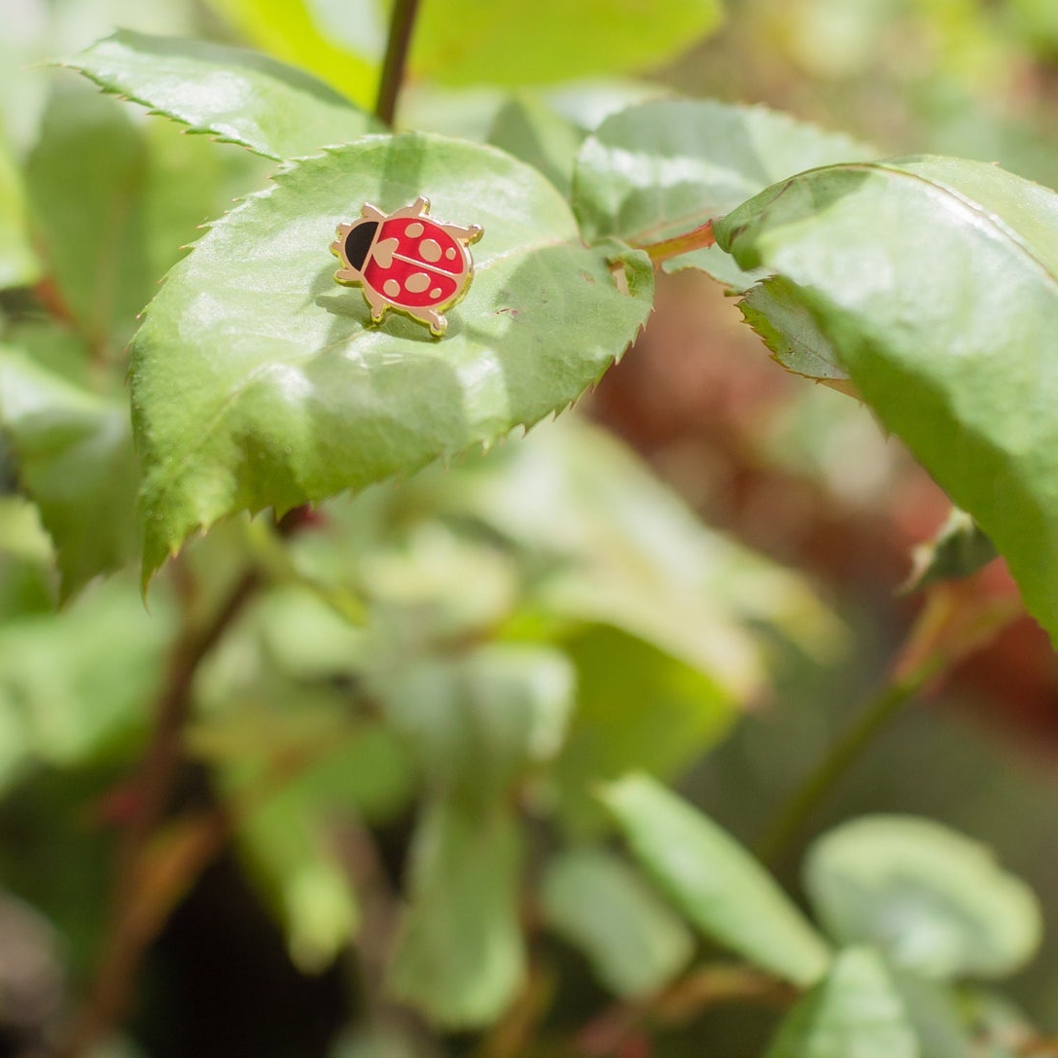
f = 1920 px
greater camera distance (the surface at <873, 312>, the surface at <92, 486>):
The surface at <92, 486>
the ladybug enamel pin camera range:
195mm
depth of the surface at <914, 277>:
182mm
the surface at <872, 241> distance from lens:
185mm
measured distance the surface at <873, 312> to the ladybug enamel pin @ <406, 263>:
46mm
